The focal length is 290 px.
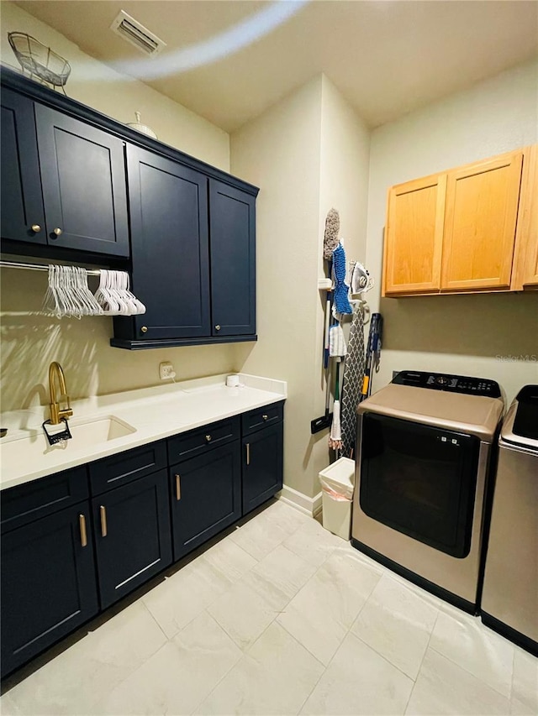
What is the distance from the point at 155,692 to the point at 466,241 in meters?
2.61

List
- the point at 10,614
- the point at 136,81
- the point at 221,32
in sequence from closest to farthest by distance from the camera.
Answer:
the point at 10,614
the point at 221,32
the point at 136,81

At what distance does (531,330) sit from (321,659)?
2.07 meters

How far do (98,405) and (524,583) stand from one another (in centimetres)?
228

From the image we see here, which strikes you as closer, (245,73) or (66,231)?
(66,231)

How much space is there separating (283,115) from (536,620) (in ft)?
10.0

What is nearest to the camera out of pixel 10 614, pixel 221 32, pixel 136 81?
pixel 10 614

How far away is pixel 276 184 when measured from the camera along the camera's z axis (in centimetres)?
209

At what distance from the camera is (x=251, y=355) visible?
2.42 meters

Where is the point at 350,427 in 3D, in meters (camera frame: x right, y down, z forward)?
(0.65, 0.56, 2.33)

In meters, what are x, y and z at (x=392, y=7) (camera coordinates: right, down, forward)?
(0.60, -1.70, 1.41)

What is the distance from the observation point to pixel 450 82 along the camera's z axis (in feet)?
6.07

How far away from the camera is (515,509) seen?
123 centimetres

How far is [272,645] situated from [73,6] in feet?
10.1

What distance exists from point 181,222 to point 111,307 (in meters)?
0.70

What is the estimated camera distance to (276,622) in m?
1.38

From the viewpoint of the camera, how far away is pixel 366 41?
1591mm

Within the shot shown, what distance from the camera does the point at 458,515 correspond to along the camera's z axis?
139cm

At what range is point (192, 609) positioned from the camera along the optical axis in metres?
1.44

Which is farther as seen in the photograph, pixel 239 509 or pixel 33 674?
pixel 239 509

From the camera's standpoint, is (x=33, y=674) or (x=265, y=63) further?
(x=265, y=63)

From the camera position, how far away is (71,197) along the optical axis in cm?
133

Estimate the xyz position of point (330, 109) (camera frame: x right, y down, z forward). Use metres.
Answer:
(0.40, -1.60, 1.88)
